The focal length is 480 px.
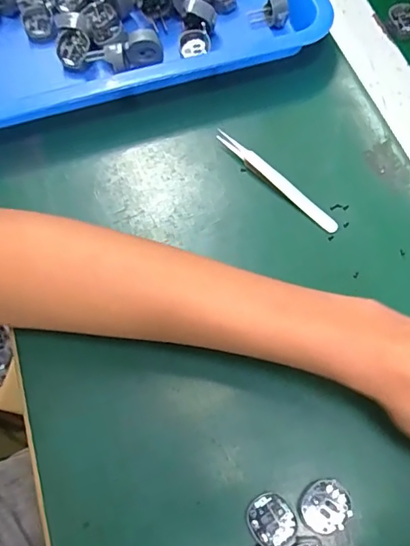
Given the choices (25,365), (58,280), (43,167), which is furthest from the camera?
(43,167)

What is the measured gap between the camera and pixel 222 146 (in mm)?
366

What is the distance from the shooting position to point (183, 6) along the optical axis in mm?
405

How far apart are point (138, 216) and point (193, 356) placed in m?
0.111

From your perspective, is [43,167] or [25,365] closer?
[25,365]

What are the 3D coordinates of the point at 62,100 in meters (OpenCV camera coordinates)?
(-0.100, -0.122, 0.366)

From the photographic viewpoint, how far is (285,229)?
336 mm

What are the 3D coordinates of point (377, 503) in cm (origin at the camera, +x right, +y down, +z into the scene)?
(9.6, 12.8, 24.8)

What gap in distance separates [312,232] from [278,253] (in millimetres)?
28

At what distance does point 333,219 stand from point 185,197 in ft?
0.347

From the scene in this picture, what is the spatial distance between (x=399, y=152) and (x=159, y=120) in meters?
0.184

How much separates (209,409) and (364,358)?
0.102 meters

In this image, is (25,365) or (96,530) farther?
(25,365)

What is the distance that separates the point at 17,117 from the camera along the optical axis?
372 mm

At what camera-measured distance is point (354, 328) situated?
0.748 feet

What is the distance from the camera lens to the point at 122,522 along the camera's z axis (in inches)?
10.20

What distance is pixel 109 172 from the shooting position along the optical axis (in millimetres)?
363

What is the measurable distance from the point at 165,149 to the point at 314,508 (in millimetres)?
266

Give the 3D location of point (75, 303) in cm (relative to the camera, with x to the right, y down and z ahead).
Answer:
(-6.5, 1.7, 25.2)

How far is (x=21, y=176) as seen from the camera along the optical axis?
0.371 meters

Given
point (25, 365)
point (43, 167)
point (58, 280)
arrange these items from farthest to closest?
point (43, 167), point (25, 365), point (58, 280)

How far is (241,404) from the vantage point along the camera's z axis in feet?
0.917
